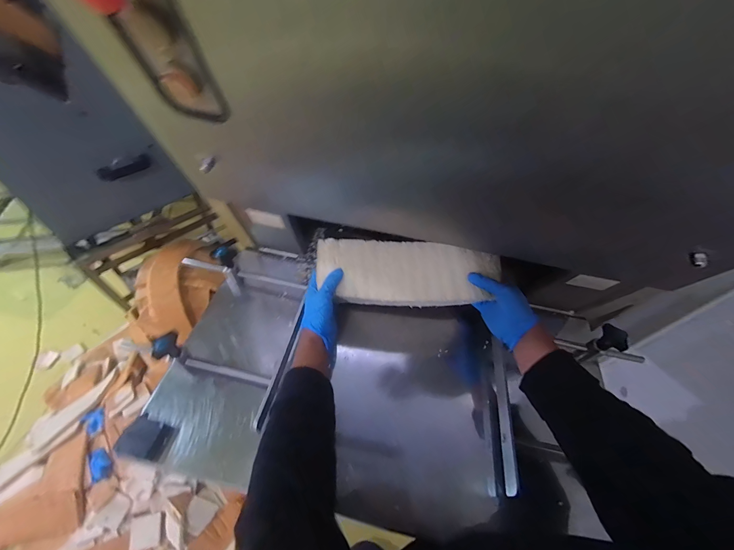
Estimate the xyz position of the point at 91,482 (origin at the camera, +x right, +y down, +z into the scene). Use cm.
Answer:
(-99.6, 75.2, 111.8)

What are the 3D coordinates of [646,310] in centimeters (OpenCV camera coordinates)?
(83.4, 10.6, 92.2)

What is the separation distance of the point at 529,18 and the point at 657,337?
99.4cm

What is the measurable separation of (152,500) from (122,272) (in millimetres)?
1106

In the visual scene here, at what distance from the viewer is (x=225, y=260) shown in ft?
1.908

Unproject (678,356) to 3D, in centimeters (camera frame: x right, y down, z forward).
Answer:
(86.0, 22.6, 85.4)

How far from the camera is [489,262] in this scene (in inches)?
19.92

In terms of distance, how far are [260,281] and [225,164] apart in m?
0.254

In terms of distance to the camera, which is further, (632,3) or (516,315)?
(516,315)

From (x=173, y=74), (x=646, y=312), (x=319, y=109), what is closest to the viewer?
(x=173, y=74)

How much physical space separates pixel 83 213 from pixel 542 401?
1.311 metres

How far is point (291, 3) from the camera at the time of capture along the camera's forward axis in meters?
0.385

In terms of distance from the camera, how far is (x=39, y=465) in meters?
1.116

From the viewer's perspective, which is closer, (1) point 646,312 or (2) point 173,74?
(2) point 173,74

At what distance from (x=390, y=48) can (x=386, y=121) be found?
0.318 ft

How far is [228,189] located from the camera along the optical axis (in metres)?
0.476

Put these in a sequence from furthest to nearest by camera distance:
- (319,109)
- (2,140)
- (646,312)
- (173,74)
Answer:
(646,312) → (2,140) → (319,109) → (173,74)

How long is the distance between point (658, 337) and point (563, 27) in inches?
38.25

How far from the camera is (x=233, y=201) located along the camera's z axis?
510mm

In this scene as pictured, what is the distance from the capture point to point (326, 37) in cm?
40.8

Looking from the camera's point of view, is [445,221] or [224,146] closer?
[224,146]

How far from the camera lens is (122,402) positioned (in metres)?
1.147

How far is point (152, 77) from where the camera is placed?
0.293m
